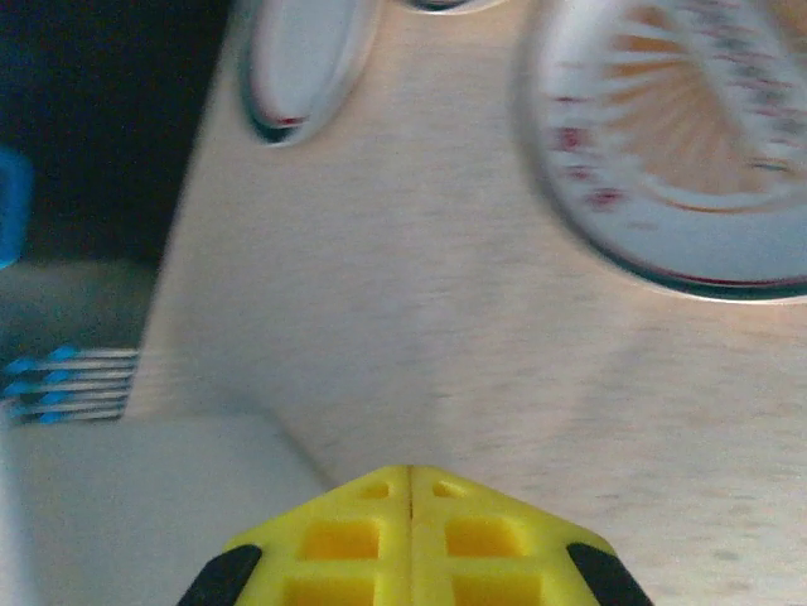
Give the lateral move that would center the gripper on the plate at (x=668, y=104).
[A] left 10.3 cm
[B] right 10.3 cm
[B] right 10.3 cm
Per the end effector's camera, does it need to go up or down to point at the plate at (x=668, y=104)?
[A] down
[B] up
[B] up
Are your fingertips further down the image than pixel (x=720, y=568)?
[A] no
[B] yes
[A] no
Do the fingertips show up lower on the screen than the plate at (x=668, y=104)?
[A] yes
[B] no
[A] yes
